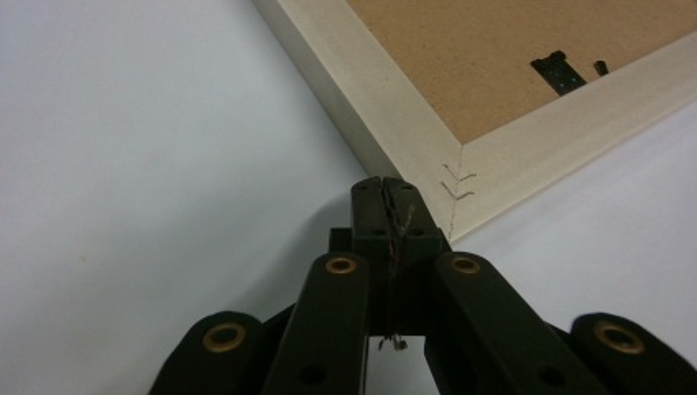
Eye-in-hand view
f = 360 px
The spot at pixel (23, 150) sits 131 millimetres from the camera.
In camera coordinates, the spot at pixel (357, 226) has a depth of 84 millimetres.
Of the spot at pixel (137, 321) and the spot at pixel (490, 74), the more distant from the viewpoint is the spot at pixel (490, 74).
Measured from the camera, the farther of the spot at pixel (479, 122) and the spot at pixel (403, 152) is the spot at pixel (479, 122).
Relative to the camera, the spot at pixel (544, 139) sits at a depth of 146 millimetres.
